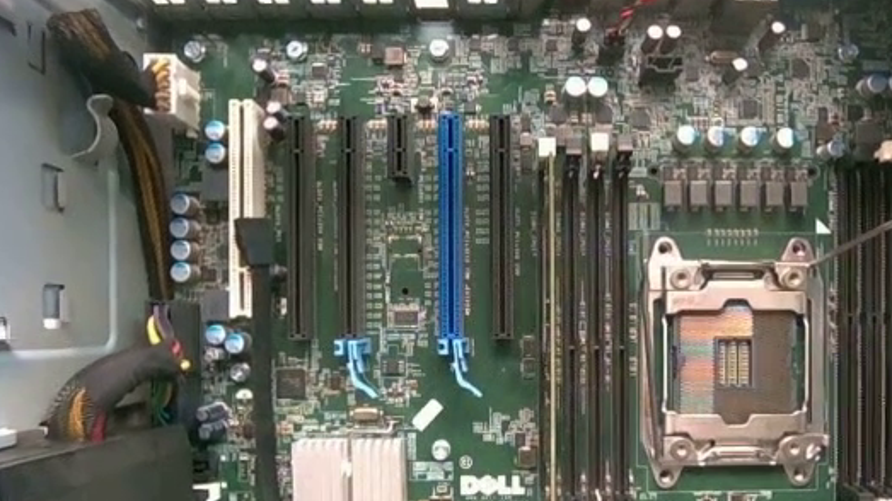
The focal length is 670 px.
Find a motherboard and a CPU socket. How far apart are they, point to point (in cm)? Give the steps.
Motherboard: pixel (561, 317), depth ≈ 27.6 cm
CPU socket: pixel (732, 329), depth ≈ 27.6 cm
Difference across the image ≈ 7.0 cm
Depth difference = 27.6 - 27.6 = 0.0 cm
Straight-line distance = sqrt(difference across the image^2 + depth difference^2) = sqrt(7.0^2 + 0.0^2) = 7.0 cm
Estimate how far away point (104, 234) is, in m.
0.24
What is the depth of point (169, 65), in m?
0.25
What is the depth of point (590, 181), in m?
0.28
